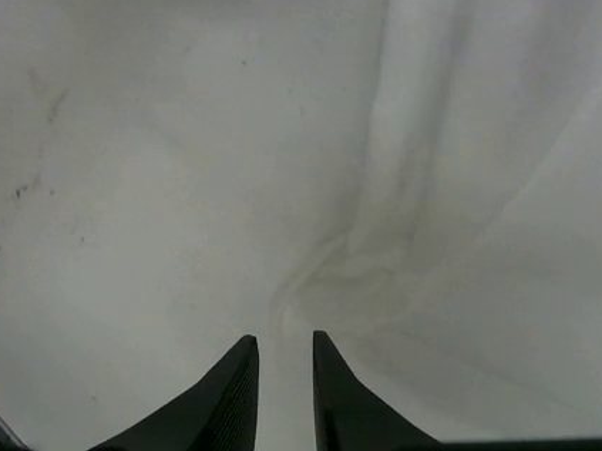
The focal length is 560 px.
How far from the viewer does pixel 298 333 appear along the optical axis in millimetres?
199

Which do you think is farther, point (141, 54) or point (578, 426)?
point (141, 54)

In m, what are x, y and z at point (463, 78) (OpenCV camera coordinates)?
(0.049, -0.044, 0.172)

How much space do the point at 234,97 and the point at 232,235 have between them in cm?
5.2

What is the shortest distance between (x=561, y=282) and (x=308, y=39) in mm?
116

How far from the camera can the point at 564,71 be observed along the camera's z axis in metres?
0.16

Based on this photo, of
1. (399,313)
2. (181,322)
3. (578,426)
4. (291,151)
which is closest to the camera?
(578,426)

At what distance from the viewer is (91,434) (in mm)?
255

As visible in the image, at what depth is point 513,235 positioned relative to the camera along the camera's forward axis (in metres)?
0.16

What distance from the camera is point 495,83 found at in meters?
0.17

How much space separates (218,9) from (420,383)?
0.16m

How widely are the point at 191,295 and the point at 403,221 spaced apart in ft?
0.31

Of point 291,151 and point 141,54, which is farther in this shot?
point 141,54

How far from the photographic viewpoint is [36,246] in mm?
276

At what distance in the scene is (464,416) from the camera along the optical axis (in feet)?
0.55

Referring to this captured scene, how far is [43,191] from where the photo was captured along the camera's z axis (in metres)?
0.27

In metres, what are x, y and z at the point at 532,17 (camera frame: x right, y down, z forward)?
(0.066, -0.059, 0.163)

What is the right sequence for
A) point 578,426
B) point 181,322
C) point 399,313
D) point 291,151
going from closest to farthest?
point 578,426
point 399,313
point 291,151
point 181,322

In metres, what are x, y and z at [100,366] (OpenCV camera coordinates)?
(-0.092, 0.065, 0.251)

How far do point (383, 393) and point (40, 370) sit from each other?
0.601 ft

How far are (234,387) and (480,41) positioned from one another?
0.414ft

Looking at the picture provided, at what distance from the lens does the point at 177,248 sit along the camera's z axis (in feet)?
0.75
